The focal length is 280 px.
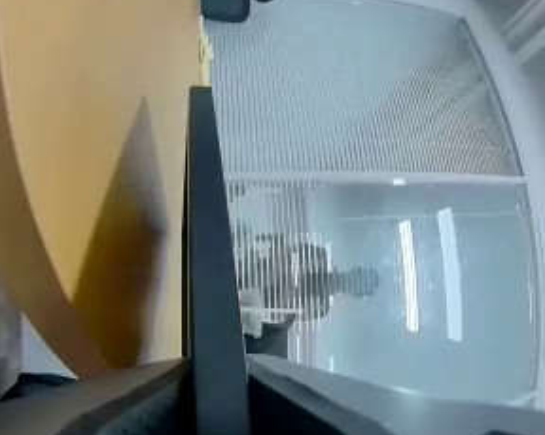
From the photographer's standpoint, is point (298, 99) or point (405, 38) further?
point (405, 38)

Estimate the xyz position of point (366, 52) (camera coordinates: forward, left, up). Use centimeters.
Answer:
(137.5, -51.3, 85.2)

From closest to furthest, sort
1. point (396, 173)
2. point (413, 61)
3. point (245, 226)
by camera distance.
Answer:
point (245, 226)
point (396, 173)
point (413, 61)

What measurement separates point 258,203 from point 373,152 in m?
0.570

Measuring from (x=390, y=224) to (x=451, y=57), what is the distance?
121.2 centimetres

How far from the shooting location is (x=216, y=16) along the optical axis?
43.63 inches

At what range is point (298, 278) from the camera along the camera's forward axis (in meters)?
1.084

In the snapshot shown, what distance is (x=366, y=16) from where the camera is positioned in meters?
1.451

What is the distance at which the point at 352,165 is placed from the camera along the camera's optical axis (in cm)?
120.5

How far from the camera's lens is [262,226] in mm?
1088

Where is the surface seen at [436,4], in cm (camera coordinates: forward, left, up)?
(154.2, -112.5, 135.8)

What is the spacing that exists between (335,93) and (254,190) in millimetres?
612

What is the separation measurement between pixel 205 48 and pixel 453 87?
146.5 centimetres

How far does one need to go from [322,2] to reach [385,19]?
388 mm

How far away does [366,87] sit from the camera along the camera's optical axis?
1.316m

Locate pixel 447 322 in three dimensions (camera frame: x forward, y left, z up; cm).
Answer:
(119.3, -79.8, -46.3)

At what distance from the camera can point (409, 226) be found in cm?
123.7

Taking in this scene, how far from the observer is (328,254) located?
1131 mm

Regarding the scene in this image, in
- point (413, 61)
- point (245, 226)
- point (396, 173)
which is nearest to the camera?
point (245, 226)

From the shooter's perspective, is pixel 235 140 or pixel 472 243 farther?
pixel 472 243

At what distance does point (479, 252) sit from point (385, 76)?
3.209ft

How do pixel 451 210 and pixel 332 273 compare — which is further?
pixel 451 210

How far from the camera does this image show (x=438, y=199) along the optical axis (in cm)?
128.5
